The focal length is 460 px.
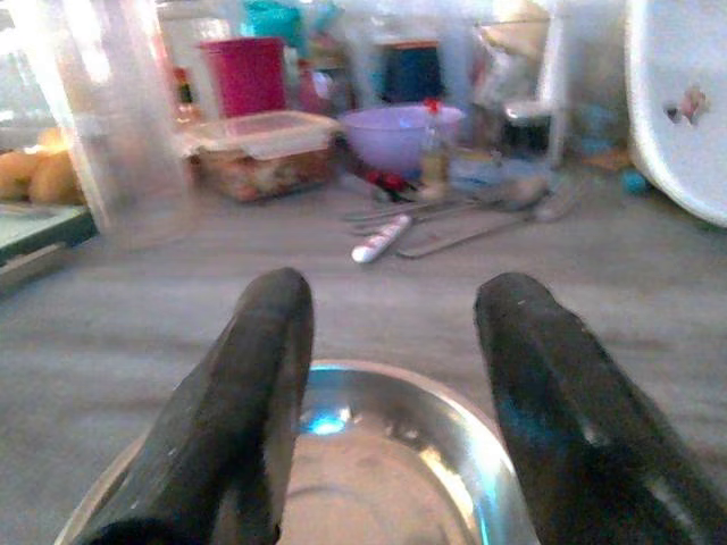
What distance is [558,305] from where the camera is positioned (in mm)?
83

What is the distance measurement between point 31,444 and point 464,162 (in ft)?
1.338

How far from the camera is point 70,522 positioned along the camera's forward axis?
0.151 m

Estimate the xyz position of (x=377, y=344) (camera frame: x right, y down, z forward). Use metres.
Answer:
(0.007, 0.040, 0.240)

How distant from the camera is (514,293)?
0.089m

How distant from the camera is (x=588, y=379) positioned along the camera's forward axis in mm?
63

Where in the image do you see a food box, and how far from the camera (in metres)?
(261, 153), 0.427 metres

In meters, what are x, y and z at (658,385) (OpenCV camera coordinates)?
(0.127, 0.051, 0.197)

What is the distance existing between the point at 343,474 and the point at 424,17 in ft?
1.743

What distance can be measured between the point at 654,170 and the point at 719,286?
0.097m

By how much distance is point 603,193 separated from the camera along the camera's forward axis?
0.395m

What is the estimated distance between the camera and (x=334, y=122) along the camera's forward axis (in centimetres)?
46.8

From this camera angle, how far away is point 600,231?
0.338m

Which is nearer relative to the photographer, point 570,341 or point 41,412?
point 570,341

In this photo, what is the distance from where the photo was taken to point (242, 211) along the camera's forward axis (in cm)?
44.6

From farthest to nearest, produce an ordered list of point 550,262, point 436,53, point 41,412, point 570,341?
1. point 436,53
2. point 550,262
3. point 41,412
4. point 570,341

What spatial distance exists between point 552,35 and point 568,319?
19.27 inches

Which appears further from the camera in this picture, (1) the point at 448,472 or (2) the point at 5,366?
(2) the point at 5,366

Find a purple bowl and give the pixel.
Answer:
[398, 130]
